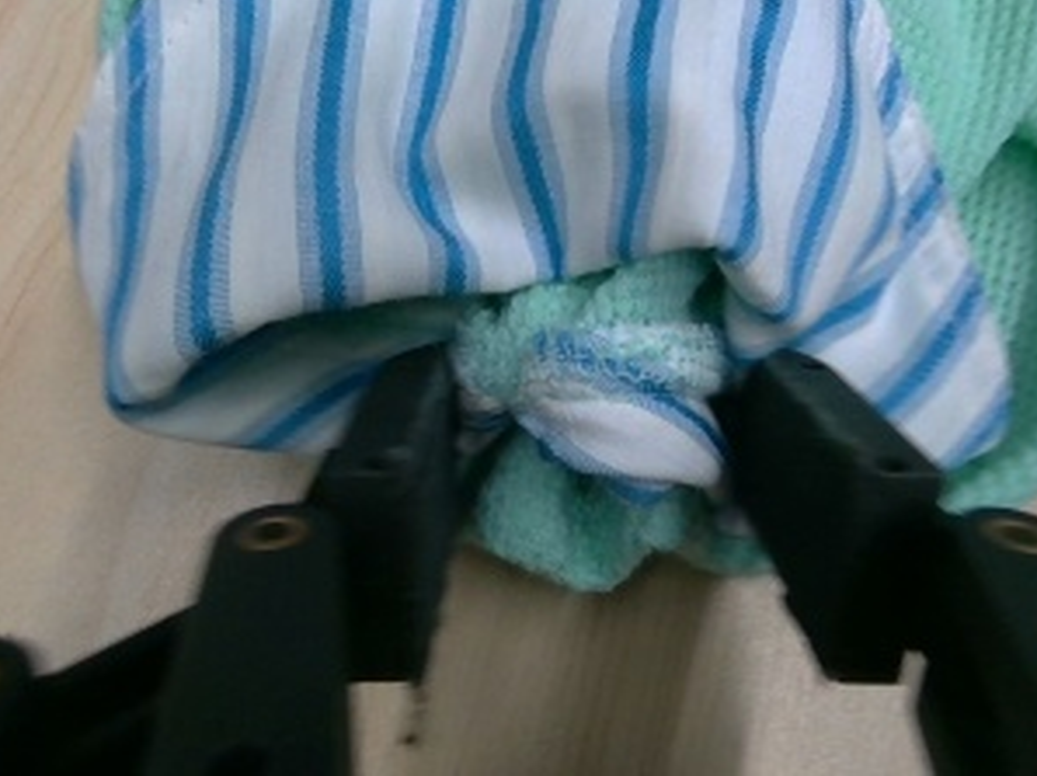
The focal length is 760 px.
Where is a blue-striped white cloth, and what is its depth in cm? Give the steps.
Location: (443, 123)
Endpoints: (71, 201), (948, 201)
Apparent span = 948 − 71 = 877 px
True span ≈ 10.0 cm
Distance = focal length × true span / apparent span = 760 × 10.0 / 877 = 8.7 cm
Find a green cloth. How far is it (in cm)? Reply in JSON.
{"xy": [1007, 8], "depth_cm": 9.4}
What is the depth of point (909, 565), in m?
0.069
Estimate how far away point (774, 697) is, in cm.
10.6
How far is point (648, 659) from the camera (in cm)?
10.7
